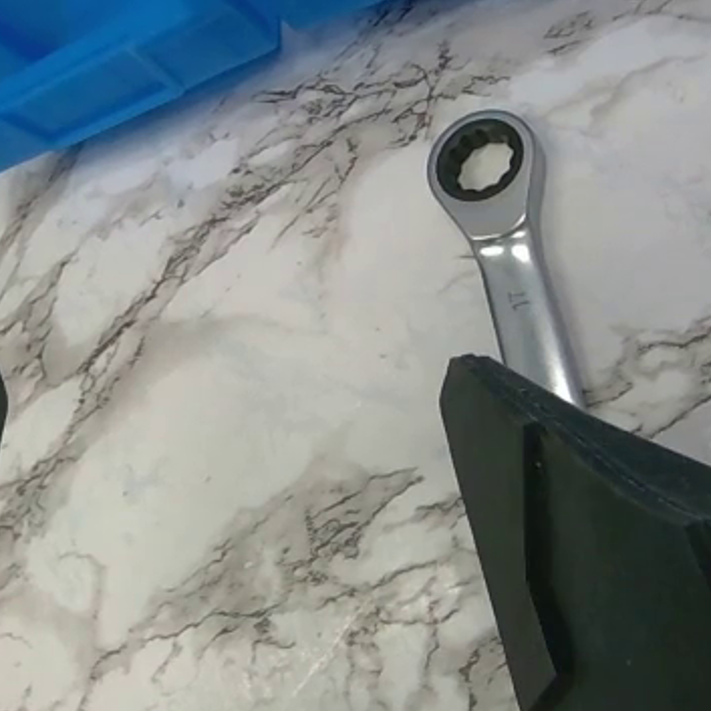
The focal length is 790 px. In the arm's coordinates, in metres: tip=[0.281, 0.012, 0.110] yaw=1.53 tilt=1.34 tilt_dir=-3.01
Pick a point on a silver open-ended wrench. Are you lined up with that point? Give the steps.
Silver open-ended wrench: at (496, 218)
Spot straight below the gripper: (432, 455)
Offset right in the image ≈ 0.031 m
Offset up in the image ≈ 0.061 m
Image right, in the arm's axes = (cos(yaw), sin(yaw)) = (cos(1.53), sin(1.53)) = (0.041, 0.999)
Image up, in the arm's axes = (-sin(yaw), cos(yaw)) = (-0.999, 0.041)
Move = offset right × image right + offset up × image up = 0.031 × (0.041, 0.999) + 0.061 × (-0.999, 0.041) = (-0.060, 0.033) m
Target = tip + move = (0.281, 0.012) + (-0.060, 0.033) = (0.221, 0.045) m
Distance to move = √((-0.060)² + 0.033²) = 0.068 m
Lined up (within 0.02 m)? 0.068 ≥ 0.02, so no
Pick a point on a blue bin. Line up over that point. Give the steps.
Blue bin: at (27, 3)
Spot straight below the gripper: (432, 455)
Offset right in the image ≈ -0.166 m
Offset up in the image ≈ 0.227 m
Image right, in the arm's axes = (cos(yaw), sin(yaw)) = (cos(1.53), sin(1.53)) = (0.041, 0.999)
Image up, in the arm's axes = (-sin(yaw), cos(yaw)) = (-0.999, 0.041)
Move = offset right × image right + offset up × image up = -0.166 × (0.041, 0.999) + 0.227 × (-0.999, 0.041) = (-0.234, -0.157) m
Target = tip + move = (0.281, 0.012) + (-0.234, -0.157) = (0.047, -0.145) m
Distance to move = √((-0.234)² + (-0.157)²) = 0.282 m
Lined up to begin with (within 0.02 m)? 0.282 ≥ 0.02, so no
